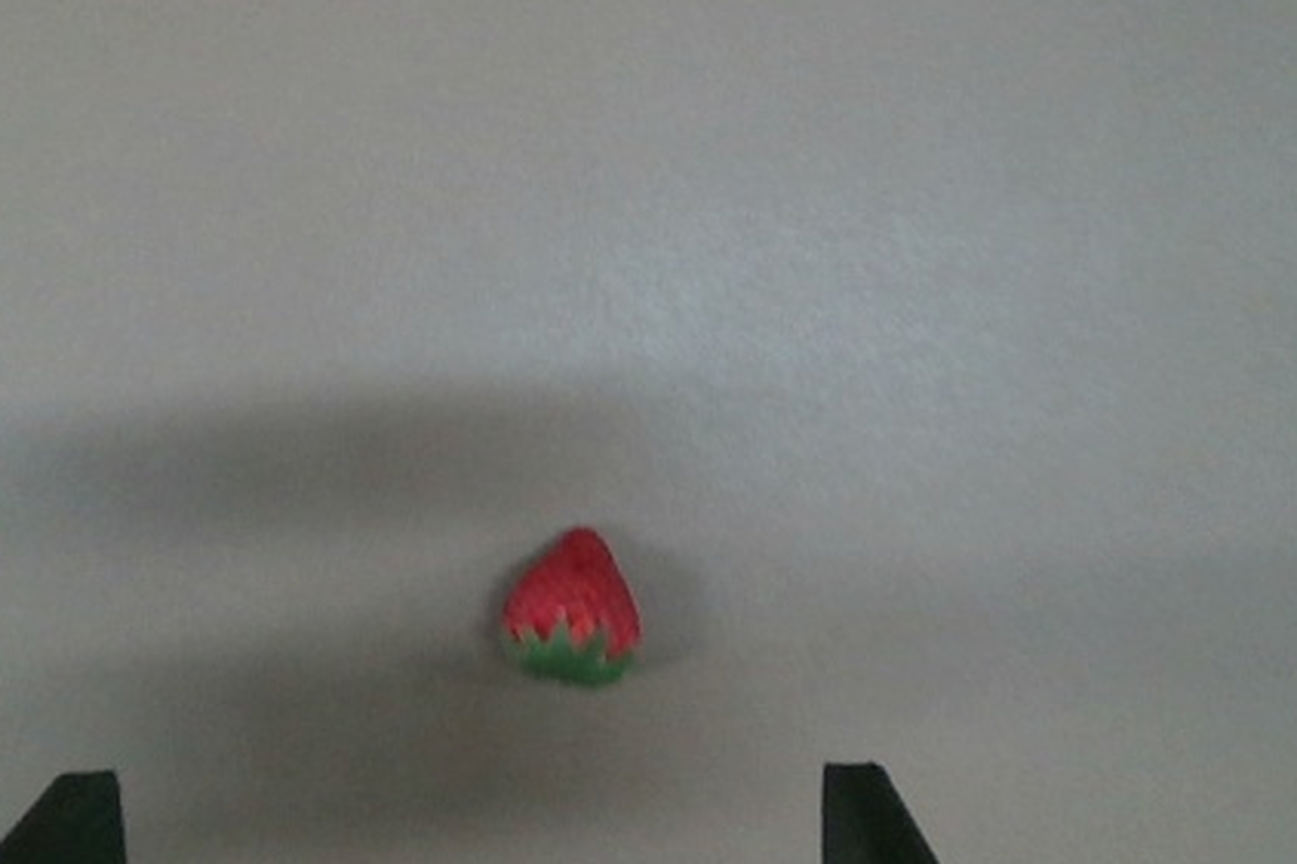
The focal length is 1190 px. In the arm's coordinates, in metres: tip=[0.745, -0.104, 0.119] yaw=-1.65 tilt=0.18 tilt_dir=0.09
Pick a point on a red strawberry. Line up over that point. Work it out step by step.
Red strawberry: at (570, 622)
Spot straight below the gripper: (522, 642)
Offset right in the picture ≈ 0.012 m
Offset up in the picture ≈ 0.005 m
Picture right, in the arm's axes = (cos(yaw), sin(yaw)) = (cos(-1.65), sin(-1.65)) = (-0.079, -0.997)
Picture up, in the arm's axes = (-sin(yaw), cos(yaw)) = (0.997, -0.079)
Move = offset right · picture right + offset up · picture up = 0.012 · (-0.079, -0.997) + 0.005 · (0.997, -0.079) = (0.004, -0.012) m
New position = tip + move = (0.745, -0.104) + (0.004, -0.012) = (0.749, -0.116) m
Length of the move = √(0.004² + (-0.012)²) = 0.013 m
Lined up to begin with (within 0.02 m)? 0.013 < 0.02, so yes
